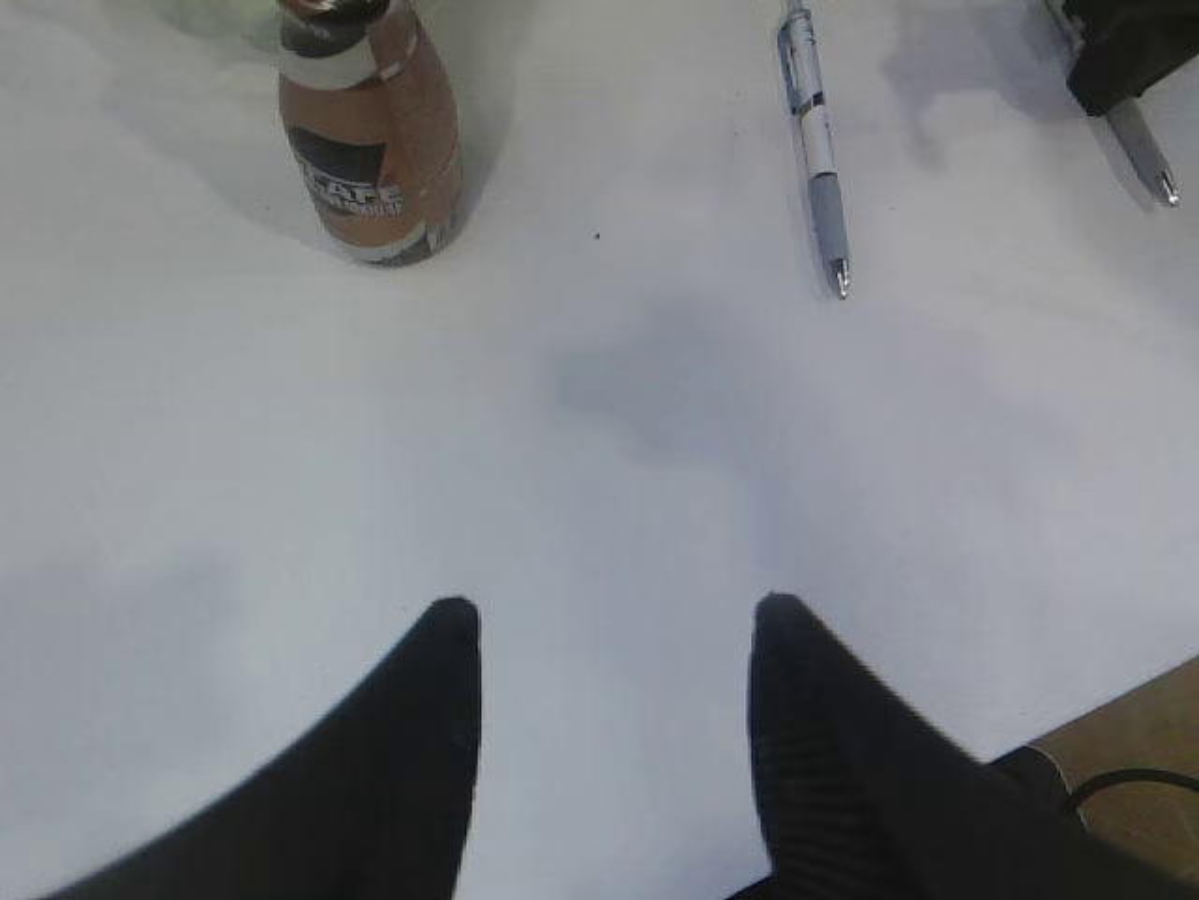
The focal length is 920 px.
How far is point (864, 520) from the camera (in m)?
0.362
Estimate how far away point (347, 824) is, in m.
0.071
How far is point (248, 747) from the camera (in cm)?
31.8
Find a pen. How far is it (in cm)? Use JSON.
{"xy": [797, 38], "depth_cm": 41.2}
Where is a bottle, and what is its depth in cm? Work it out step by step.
Position in the image: (368, 111)
Edge pixels: (287, 132), (458, 132)
Apparent size = 458 - 287 = 171 px
Actual size ≈ 5.7 cm
Depth = focal length · actual size / apparent size = 920 · 5.7 / 171 = 30.7 cm
